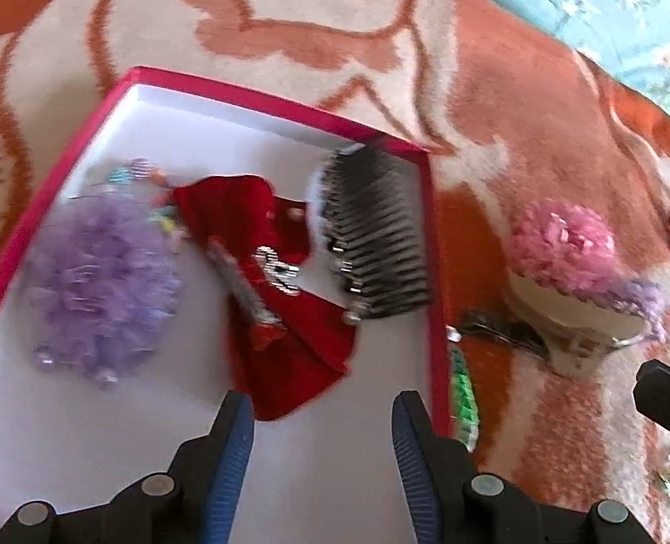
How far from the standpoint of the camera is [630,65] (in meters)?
0.511

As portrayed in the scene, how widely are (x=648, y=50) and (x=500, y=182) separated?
46.8cm

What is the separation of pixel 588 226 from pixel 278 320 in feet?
0.783

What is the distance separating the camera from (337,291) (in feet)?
0.762

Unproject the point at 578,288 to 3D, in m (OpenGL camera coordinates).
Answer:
(0.162, -0.010, -0.257)

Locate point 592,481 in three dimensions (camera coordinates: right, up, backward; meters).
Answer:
(0.149, -0.117, -0.196)

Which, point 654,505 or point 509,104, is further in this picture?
point 509,104

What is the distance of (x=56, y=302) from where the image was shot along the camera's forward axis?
0.512ft

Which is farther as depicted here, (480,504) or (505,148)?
(505,148)

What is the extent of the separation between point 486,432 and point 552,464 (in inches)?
1.75

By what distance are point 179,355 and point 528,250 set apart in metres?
0.228

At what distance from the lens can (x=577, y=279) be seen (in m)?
0.258

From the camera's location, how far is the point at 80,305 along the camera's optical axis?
0.154 meters

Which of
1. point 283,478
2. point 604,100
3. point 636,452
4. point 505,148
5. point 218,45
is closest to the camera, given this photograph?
point 283,478

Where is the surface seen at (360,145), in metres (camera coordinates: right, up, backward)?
(0.018, 0.086, -0.287)

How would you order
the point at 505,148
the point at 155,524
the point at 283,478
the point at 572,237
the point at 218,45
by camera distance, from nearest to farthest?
the point at 155,524 < the point at 283,478 < the point at 572,237 < the point at 218,45 < the point at 505,148

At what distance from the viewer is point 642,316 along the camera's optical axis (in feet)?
0.815

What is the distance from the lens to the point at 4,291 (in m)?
0.152

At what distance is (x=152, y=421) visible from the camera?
164mm

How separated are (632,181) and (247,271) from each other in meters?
0.443

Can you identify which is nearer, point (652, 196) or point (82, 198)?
point (82, 198)

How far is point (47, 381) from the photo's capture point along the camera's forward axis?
0.506 ft

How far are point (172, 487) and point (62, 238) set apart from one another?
5.62 inches
